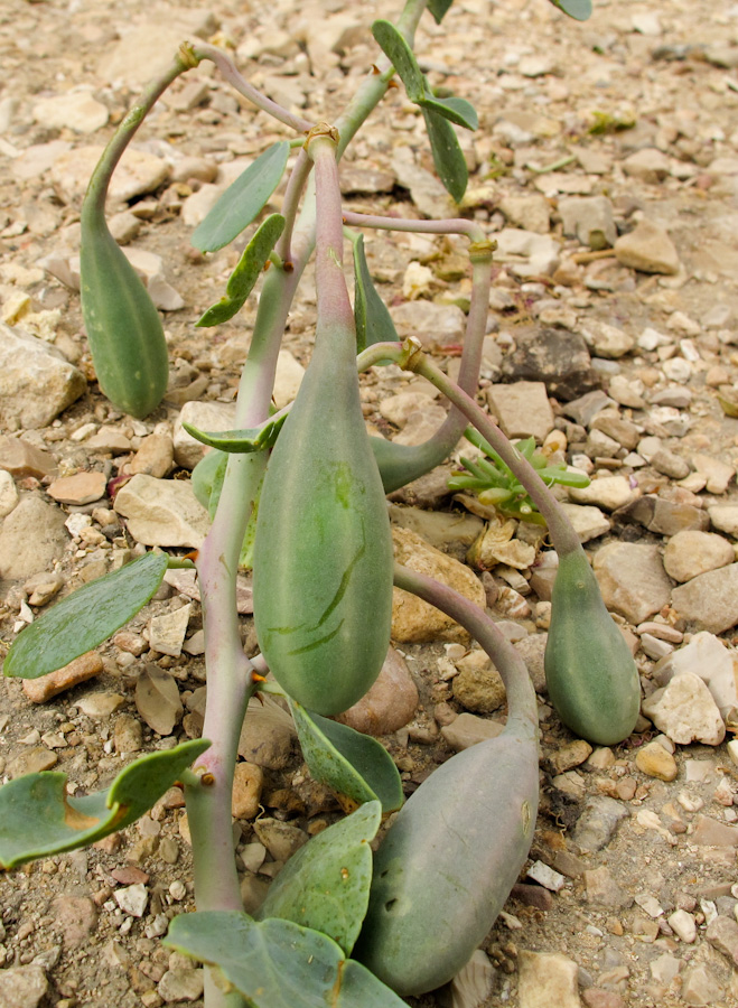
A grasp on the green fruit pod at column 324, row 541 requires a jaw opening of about 0.8 inches.
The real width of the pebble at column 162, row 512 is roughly 0.8 inches.
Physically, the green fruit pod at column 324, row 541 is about 2.4 inches in length.
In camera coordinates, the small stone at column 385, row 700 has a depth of 11.2 inches.
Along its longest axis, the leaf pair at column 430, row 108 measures 1.4 inches.
